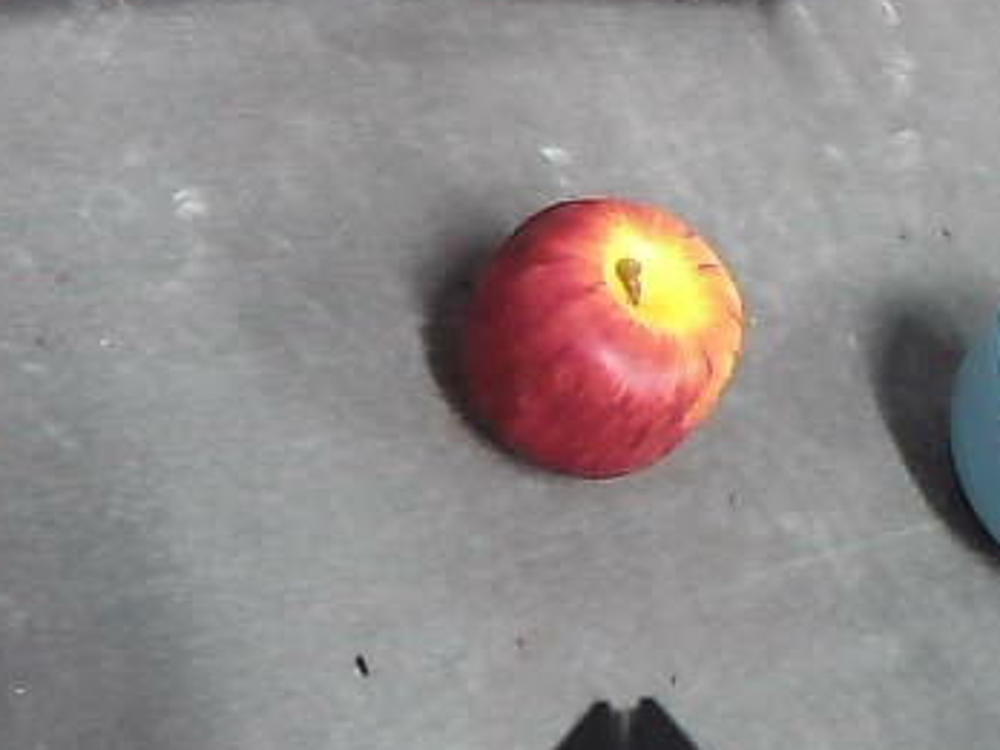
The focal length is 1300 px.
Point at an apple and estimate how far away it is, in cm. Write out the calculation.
Pixel: (602, 334)
Endpoints: (494, 440), (698, 237)
Size in pixels = sqrt((698 - 494)^2 + (440 - 237)^2) = 288 px
Actual size ≈ 7.8 cm
Depth = focal length * actual size / size in pixels = 1300 * 7.8 / 288 = 35.2 cm
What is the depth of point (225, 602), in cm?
31.3
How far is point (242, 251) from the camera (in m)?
0.362
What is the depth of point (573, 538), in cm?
36.9
